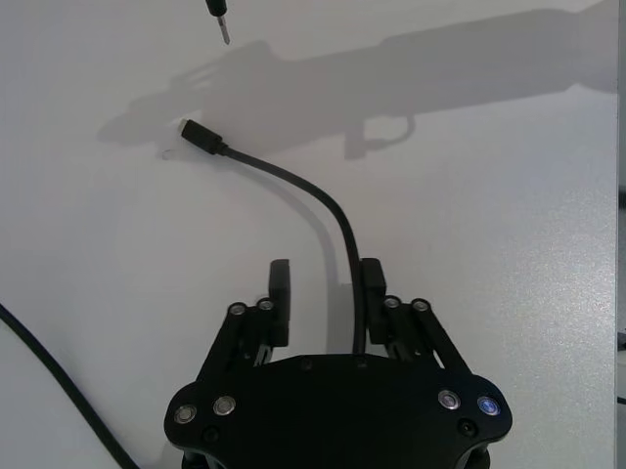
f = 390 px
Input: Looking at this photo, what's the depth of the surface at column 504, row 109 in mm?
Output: about 249 millimetres
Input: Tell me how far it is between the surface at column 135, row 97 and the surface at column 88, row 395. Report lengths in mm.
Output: about 218 millimetres
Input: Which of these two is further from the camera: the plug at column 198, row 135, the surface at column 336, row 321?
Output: the plug at column 198, row 135
